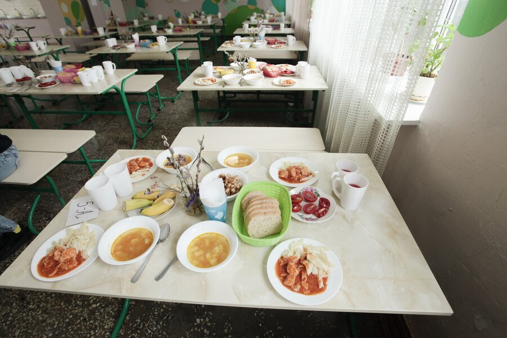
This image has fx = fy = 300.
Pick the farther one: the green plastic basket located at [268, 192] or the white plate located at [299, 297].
The green plastic basket
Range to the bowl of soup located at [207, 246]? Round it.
86 cm
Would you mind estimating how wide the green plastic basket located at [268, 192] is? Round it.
19 cm
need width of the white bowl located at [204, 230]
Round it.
18 cm
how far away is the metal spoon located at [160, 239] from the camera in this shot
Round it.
88 cm
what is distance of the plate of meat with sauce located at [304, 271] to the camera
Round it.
78 cm
